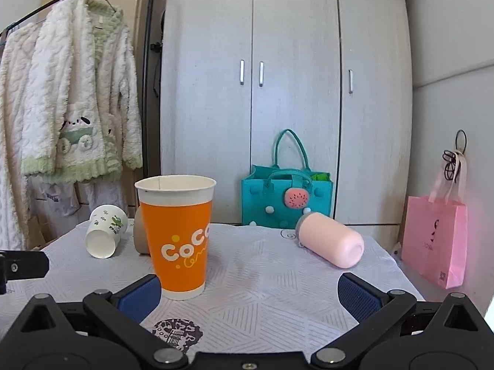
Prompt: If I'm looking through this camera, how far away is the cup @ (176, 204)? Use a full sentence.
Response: The camera is separated from the cup @ (176, 204) by 26.3 centimetres.

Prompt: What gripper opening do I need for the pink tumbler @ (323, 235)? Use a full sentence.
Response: The real-world width of the pink tumbler @ (323, 235) is close to 5.8 centimetres.

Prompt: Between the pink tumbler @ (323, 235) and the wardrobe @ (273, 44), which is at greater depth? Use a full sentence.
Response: Of the two, the pink tumbler @ (323, 235) and the wardrobe @ (273, 44), the farther is the wardrobe.

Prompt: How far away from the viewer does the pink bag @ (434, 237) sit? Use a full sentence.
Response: The pink bag @ (434, 237) is at a depth of 76.1 centimetres.

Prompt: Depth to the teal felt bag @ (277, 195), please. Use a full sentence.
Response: The range from the camera to the teal felt bag @ (277, 195) is 86.7 centimetres.

